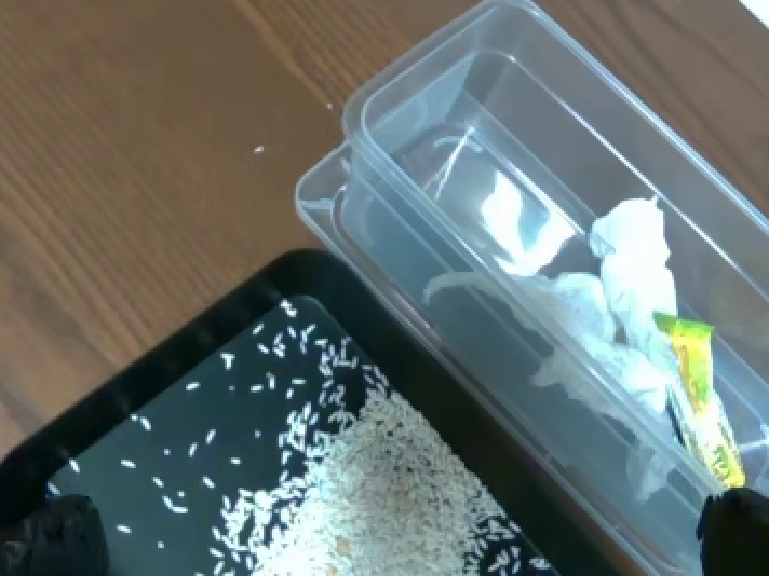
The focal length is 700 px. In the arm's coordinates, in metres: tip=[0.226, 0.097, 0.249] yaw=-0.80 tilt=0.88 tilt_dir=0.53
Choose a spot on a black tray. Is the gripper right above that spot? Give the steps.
Black tray: pixel (305, 272)
Going straight down, the gripper lands at: (242, 556)
Gap right in the picture ≈ 0.021 m
Gap up in the picture ≈ 0.143 m
Picture right, in the arm's axes = (cos(yaw), sin(yaw)) = (cos(-0.80), sin(-0.80)) = (0.697, -0.717)
Picture up, in the arm's axes = (-sin(yaw), cos(yaw)) = (0.717, 0.697)
Move = gap right · picture right + gap up · picture up = 0.021 · (0.697, -0.717) + 0.143 · (0.717, 0.697) = (0.117, 0.085) m
Goal = tip + move = (0.226, 0.097) + (0.117, 0.085) = (0.343, 0.182) m
Distance to move = √(0.117² + 0.085²) = 0.145 m
Lined up (within 0.02 m)? 0.145 ≥ 0.02, so no
